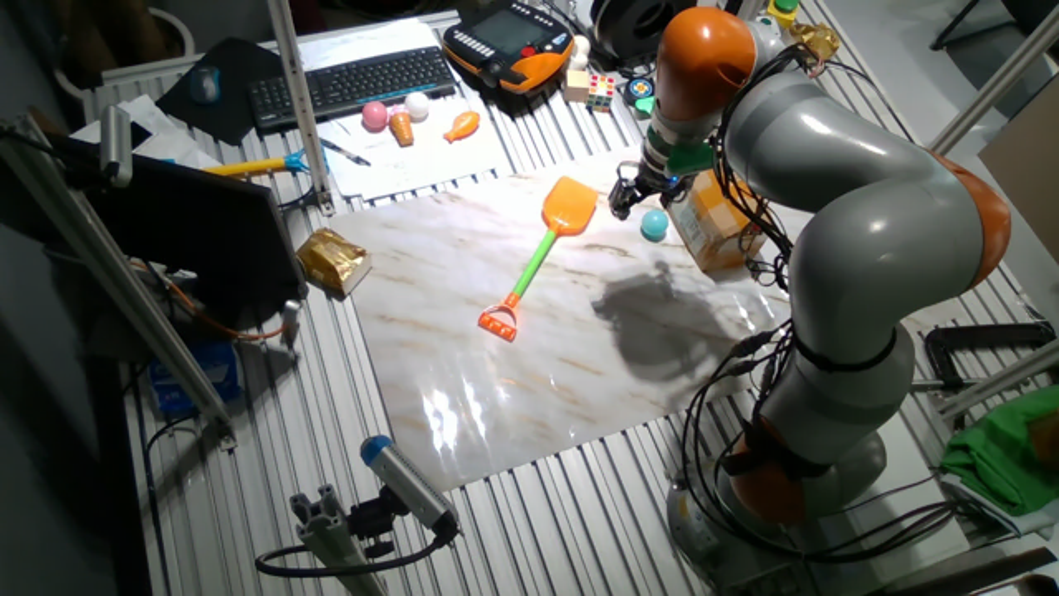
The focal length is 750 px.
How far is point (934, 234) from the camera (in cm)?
69.6
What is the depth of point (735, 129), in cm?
88.3
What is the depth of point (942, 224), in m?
0.701
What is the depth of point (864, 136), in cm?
80.4
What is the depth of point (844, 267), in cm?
70.4
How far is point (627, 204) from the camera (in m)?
1.276
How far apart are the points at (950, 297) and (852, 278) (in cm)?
11.6
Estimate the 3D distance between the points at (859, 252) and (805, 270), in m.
0.056
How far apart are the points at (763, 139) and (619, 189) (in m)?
0.414
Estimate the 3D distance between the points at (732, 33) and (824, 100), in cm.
17.7
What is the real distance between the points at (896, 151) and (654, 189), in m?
0.493
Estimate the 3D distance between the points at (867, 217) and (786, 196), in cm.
15.3
